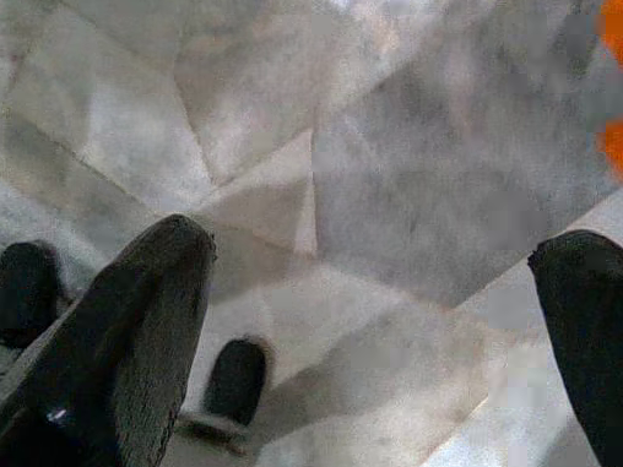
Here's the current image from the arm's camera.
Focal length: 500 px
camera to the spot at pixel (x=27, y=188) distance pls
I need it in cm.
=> 65 centimeters
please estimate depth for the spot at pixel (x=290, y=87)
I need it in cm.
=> 65 centimeters
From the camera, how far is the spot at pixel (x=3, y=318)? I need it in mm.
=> 590 millimeters
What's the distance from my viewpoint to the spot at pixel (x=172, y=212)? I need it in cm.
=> 65 centimeters
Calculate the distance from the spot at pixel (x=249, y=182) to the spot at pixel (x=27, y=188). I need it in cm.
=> 28 centimeters
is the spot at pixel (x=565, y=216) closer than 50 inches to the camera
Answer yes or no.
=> yes
